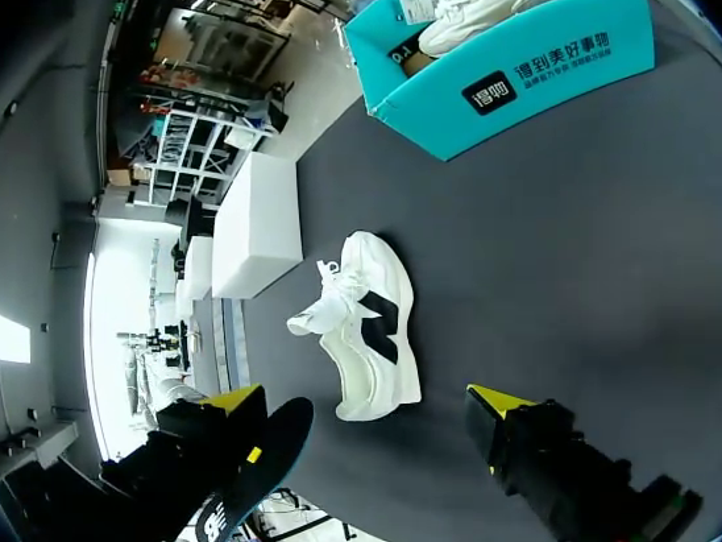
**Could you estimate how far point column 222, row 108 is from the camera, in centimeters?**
Looking through the camera, point column 222, row 108 is about 253.2 centimeters away.

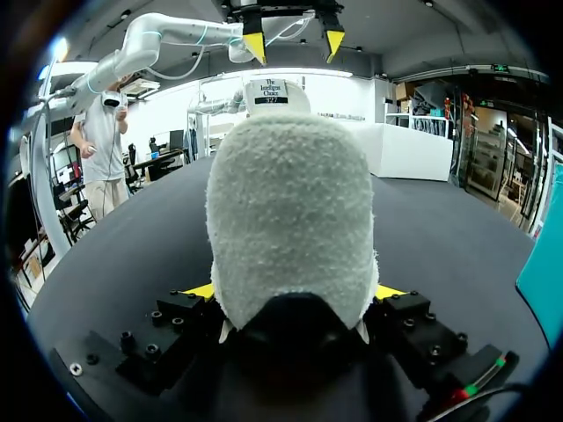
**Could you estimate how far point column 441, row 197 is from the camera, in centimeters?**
Looking through the camera, point column 441, row 197 is about 32.7 centimeters away.

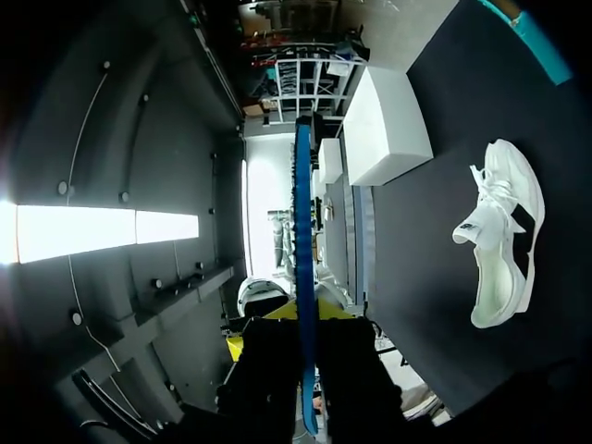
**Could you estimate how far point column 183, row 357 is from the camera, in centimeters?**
Looking through the camera, point column 183, row 357 is about 236.2 centimeters away.

